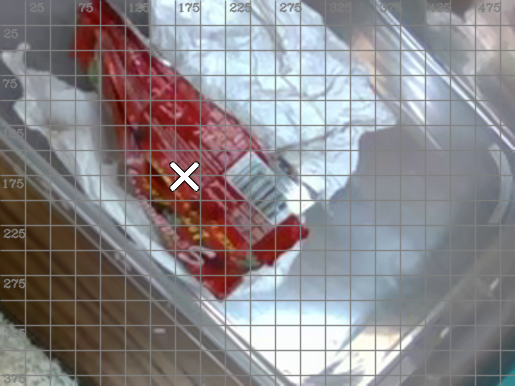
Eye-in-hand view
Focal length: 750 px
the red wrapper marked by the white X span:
12.9 cm
